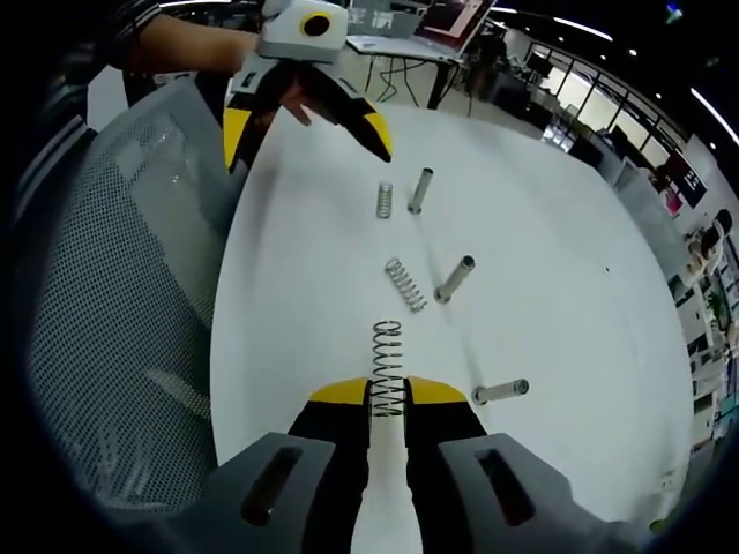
1. Tell me which of the point at column 529, row 115 and the point at column 478, row 436 sits nearer to the lens.
the point at column 478, row 436
2. How far back from the lens is the point at column 553, row 262? A rough figure will do.
28 centimetres
3. Depth reading at the point at column 248, row 95? A rough figure will do.
13 centimetres
4. the camera and the point at column 305, row 188 less than 10 centimetres apart? Return a boolean.
false
